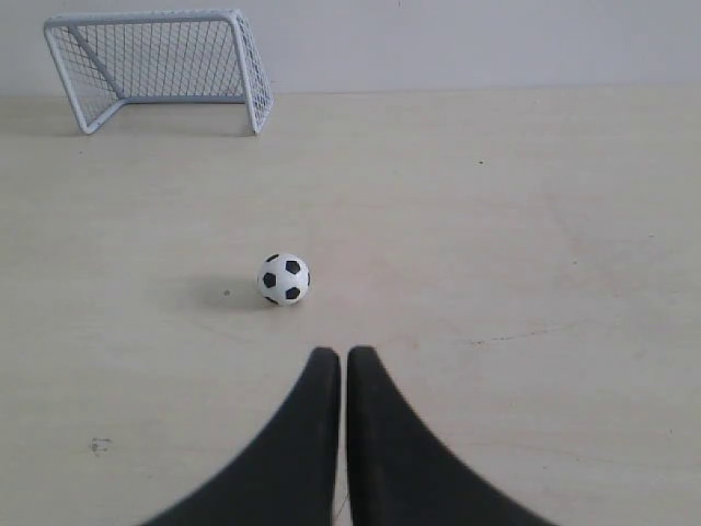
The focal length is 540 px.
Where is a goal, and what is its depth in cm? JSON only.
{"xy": [117, 59], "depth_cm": 64.1}
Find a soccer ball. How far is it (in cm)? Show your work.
Position in the image: (283, 282)
Opposite edges: (257, 279), (309, 279)
Apparent size = 309 - 257 = 52 px
Real size: about 3.4 cm
Depth = focal length * real size / apparent size = 540 * 3.4 / 52 = 35.3 cm
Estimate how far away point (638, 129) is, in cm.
54.7
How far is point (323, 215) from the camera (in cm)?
46.3
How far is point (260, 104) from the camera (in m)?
0.60
